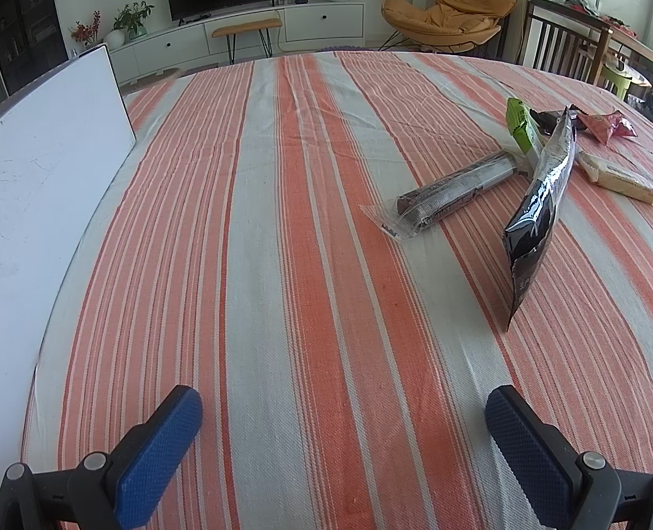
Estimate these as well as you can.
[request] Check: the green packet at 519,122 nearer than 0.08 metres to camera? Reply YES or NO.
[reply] NO.
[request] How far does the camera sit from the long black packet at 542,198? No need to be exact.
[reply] Roughly 0.13 metres.
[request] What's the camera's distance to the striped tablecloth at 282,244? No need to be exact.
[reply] Roughly 0.16 metres.
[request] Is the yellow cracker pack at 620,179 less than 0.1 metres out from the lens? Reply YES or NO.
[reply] NO.
